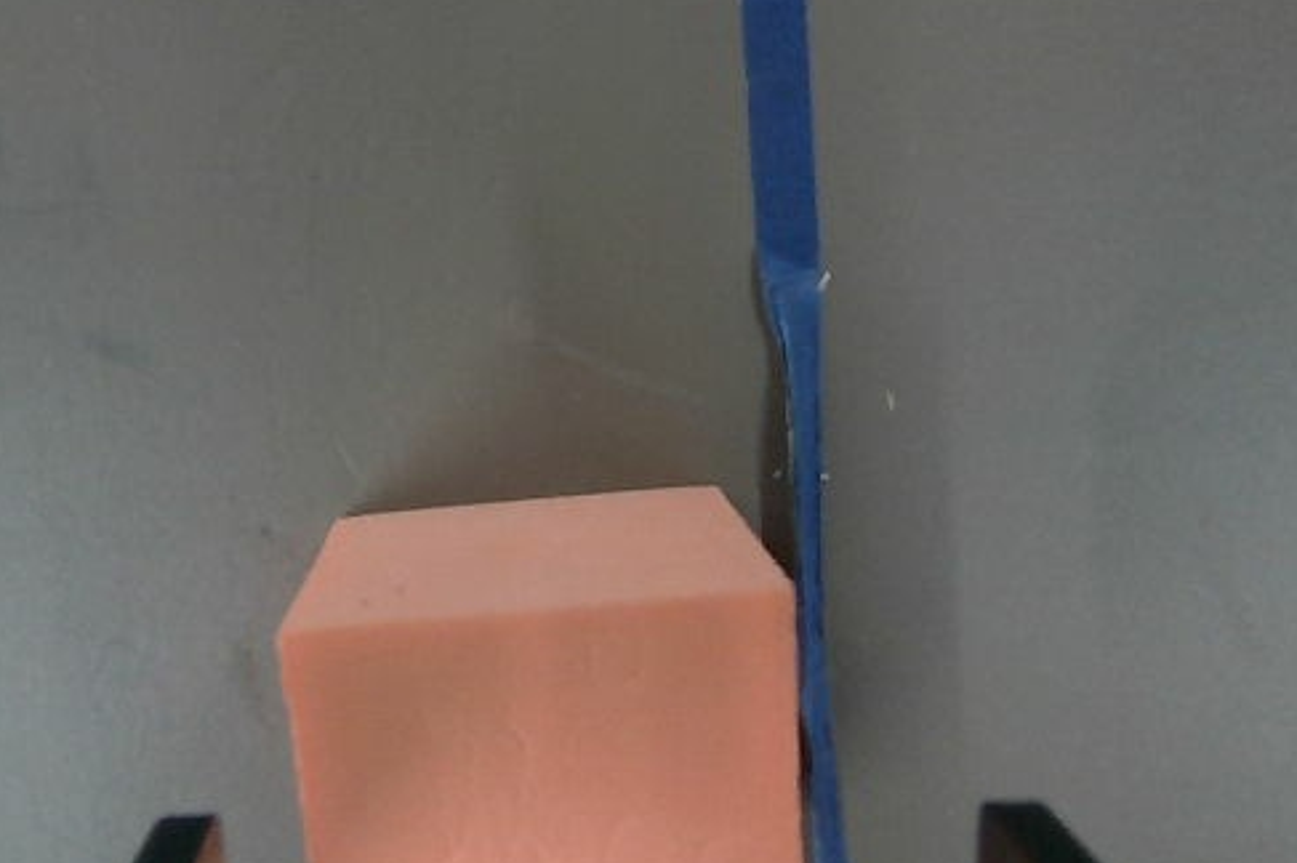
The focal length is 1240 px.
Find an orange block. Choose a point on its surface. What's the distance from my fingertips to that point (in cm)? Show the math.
Where the fingertips would meet: pixel (593, 838), depth ≈ 16.0 cm
Orange block: pixel (539, 688), depth ≈ 14.4 cm
Ahead = object depth - fingertip depth = 14.4 - 16.0 = -1.6 cm
Right of the fingertips ≈ -0.8 cm
Down from the fingertips ≈ -2.3 cm
Distance = sqrt(ahead^2 + right^2 + down^2) = sqrt((-1.6)^2 + (-0.8)^2 + (-2.3)^2) = 2.9 cm
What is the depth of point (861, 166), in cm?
19.3
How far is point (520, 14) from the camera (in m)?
0.190
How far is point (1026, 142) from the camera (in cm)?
19.2
